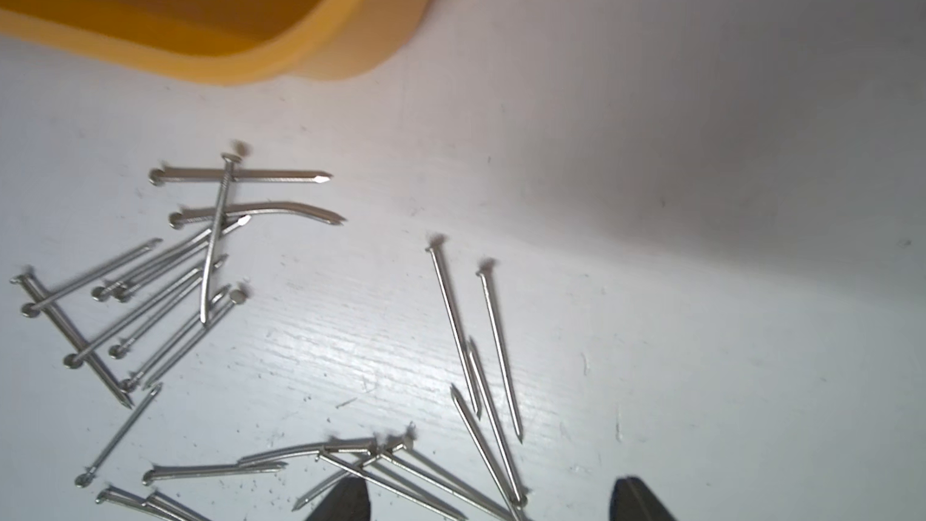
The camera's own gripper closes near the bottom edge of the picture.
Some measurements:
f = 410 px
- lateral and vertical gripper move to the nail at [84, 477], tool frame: 0.21 meters to the left / 0.10 meters down
